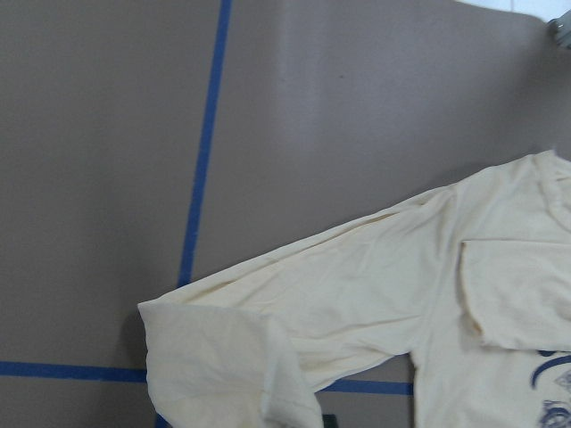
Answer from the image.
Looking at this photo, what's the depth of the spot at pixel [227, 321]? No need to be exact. 289 mm.
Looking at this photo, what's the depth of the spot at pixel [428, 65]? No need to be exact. 406 mm.
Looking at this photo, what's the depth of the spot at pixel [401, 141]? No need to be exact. 384 mm.
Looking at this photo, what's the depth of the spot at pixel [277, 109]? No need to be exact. 366 mm.
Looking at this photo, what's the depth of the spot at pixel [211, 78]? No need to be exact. 359 mm.
